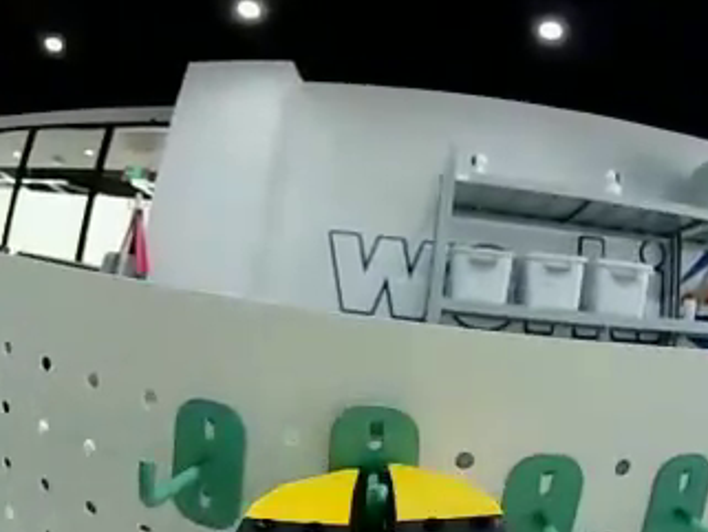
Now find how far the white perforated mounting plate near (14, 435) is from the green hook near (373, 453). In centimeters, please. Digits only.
15.2
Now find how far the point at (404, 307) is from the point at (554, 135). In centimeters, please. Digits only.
139.0
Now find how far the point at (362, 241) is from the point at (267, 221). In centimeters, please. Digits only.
54.1
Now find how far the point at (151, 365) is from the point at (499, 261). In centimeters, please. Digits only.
194.2
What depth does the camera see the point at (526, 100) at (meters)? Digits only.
2.640
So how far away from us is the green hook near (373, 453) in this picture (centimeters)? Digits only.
12.4
